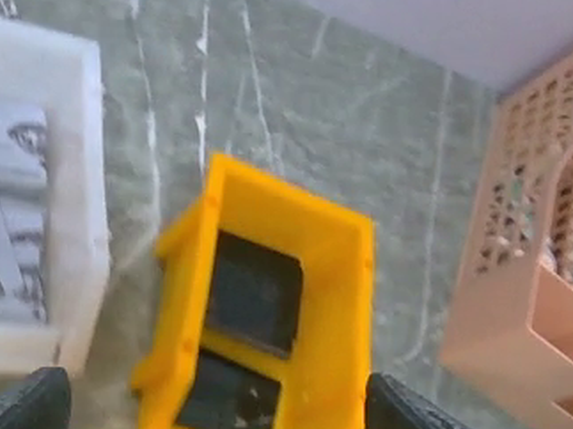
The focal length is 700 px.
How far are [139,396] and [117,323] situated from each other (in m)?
0.05

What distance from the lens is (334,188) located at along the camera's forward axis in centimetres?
56.9

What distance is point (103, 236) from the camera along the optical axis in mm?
346

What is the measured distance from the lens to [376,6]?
660 mm

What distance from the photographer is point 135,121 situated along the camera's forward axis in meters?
0.49

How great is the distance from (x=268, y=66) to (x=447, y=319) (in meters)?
0.25

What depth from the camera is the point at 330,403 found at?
1.347 feet

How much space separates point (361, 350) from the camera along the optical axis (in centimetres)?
40.9

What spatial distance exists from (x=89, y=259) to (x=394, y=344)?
0.28m

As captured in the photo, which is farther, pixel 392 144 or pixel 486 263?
pixel 392 144

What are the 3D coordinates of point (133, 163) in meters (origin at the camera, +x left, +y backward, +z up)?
(0.104, -0.471, 0.034)

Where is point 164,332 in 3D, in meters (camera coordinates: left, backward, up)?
(0.070, -0.390, -0.068)

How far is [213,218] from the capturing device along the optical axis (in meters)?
0.39

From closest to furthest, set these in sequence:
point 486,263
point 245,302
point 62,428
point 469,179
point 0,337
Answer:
point 62,428, point 0,337, point 245,302, point 486,263, point 469,179

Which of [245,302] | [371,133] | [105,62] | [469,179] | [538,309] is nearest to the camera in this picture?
[245,302]

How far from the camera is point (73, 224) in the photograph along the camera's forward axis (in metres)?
0.36

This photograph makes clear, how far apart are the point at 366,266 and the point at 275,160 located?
0.14m

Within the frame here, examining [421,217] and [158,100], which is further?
[421,217]

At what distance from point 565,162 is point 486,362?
7.14 inches

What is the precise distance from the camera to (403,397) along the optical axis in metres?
0.12

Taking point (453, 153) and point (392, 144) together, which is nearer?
point (392, 144)

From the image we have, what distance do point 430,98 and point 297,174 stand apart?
20.5 centimetres

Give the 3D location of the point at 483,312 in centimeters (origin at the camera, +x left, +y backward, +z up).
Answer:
(-14.9, -54.0, -7.6)
